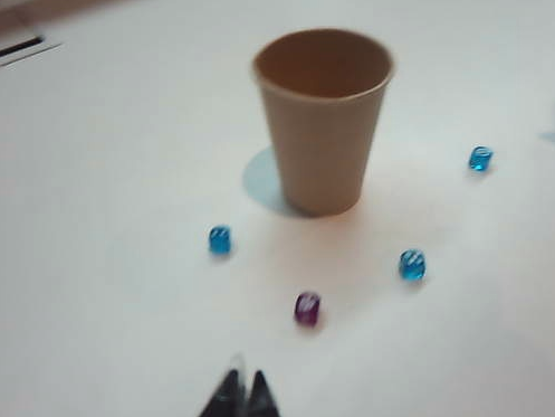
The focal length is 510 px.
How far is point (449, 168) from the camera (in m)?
0.345
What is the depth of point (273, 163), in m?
0.356
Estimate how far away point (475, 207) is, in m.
0.318
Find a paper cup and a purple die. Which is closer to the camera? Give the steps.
Paper cup: at (322, 77), depth ≈ 31.3 cm
Purple die: at (309, 301), depth ≈ 26.1 cm
Comparison: 26.1 < 31.3
Answer: purple die
